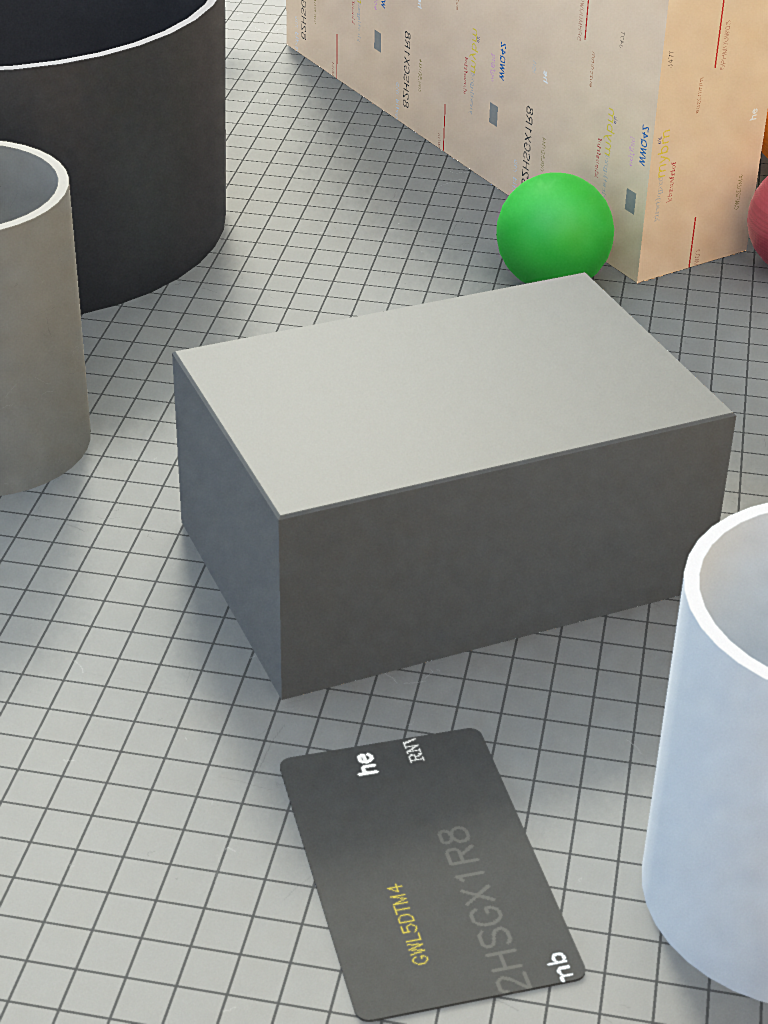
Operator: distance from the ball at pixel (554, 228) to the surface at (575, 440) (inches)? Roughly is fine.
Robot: About 7 in.
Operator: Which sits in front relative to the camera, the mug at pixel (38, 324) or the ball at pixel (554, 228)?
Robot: The mug is in front.
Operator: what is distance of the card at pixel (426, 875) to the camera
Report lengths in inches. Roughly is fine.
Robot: Roughly 17 in.
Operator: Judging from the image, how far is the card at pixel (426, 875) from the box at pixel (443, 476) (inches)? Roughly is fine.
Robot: Best guess: 4 in.
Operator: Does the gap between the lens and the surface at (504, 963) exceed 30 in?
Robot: No
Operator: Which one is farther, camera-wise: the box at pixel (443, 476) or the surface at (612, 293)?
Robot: The farther one is the surface at (612, 293).
